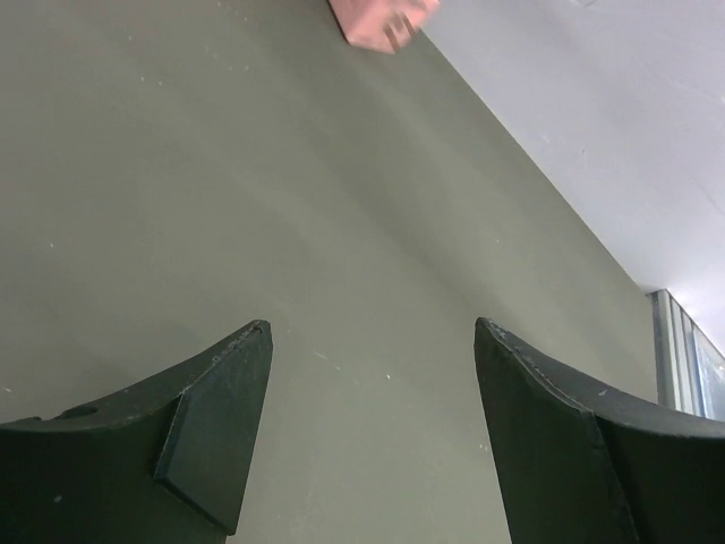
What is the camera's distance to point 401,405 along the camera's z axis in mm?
259

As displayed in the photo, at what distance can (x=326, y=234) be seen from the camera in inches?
10.67

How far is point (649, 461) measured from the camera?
5.4cm

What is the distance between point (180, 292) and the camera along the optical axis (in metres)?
0.20

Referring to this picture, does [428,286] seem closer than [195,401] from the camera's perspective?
No

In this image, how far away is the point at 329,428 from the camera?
0.22 metres

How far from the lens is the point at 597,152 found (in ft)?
1.71

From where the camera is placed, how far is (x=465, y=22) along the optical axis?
18.83 inches

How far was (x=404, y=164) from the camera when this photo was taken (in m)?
0.35

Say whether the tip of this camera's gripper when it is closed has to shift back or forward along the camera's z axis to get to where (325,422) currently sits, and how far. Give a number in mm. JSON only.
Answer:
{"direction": "forward", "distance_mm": 75}

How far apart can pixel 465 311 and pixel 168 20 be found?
0.876ft

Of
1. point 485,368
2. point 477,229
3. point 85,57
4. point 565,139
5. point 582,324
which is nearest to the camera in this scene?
point 485,368

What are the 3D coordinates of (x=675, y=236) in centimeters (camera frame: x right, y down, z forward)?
(39.4, -4.7, 56.2)

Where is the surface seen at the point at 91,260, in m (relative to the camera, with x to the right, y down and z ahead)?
(-0.117, -0.005, 0.184)

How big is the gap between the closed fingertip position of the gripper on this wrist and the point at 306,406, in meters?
0.09

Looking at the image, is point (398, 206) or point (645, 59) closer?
point (398, 206)

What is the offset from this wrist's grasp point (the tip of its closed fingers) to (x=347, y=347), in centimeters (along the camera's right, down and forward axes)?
(-1.3, 2.3, 10.1)

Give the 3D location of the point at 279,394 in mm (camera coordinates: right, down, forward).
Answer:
(-43, 59, 214)

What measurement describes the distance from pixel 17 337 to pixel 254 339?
99mm

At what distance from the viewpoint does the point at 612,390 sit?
0.287 ft

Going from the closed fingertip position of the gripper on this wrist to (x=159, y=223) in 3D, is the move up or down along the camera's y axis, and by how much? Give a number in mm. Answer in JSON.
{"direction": "up", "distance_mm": 42}

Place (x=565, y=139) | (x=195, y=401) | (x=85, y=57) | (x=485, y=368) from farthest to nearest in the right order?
1. (x=565, y=139)
2. (x=85, y=57)
3. (x=485, y=368)
4. (x=195, y=401)

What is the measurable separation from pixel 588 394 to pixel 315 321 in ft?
0.57

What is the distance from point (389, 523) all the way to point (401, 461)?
0.103 feet

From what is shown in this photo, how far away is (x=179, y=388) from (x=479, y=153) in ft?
1.31

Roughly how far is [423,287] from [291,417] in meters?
0.14
